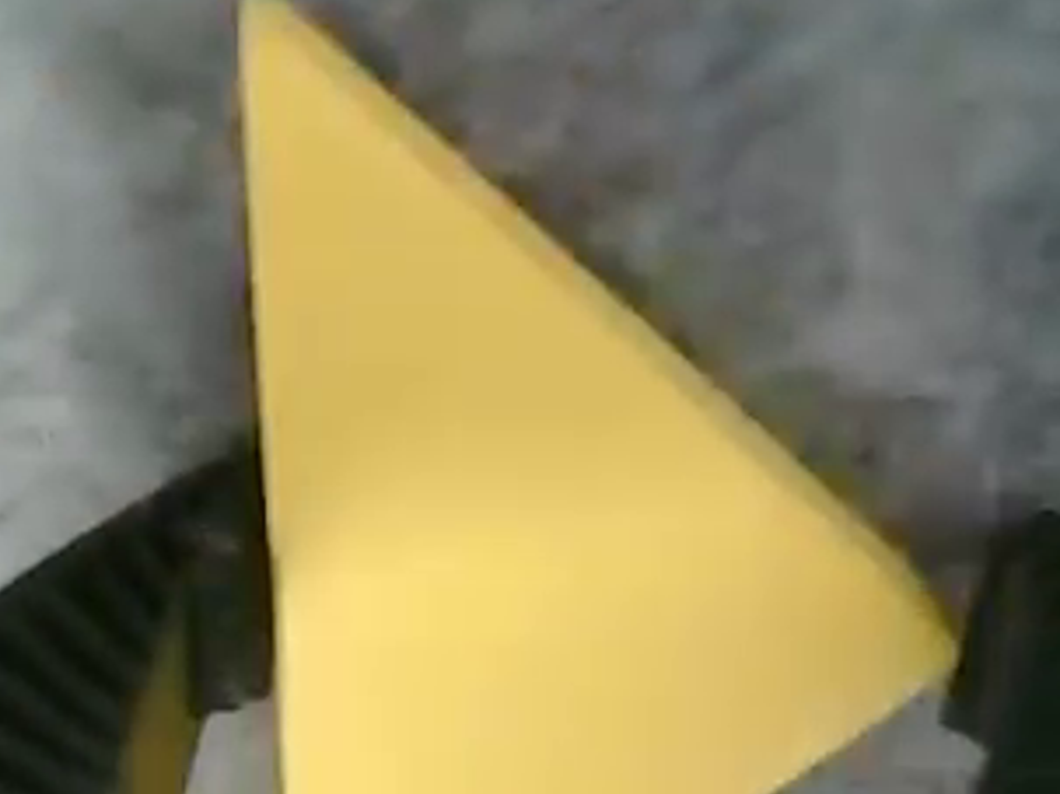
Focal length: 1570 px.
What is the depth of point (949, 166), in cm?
9.8
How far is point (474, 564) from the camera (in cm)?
10.6
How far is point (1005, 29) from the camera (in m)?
0.09
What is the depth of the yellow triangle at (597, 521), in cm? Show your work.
Actual size ~ 4.0 cm
Opposite edges: (271, 541), (844, 507)
Size in the image = sqrt((844 - 271)**2 + (541 - 507)**2) = 574 px
Depth = focal length * actual size / size in the image = 1570 * 4.0 / 574 = 10.9 cm
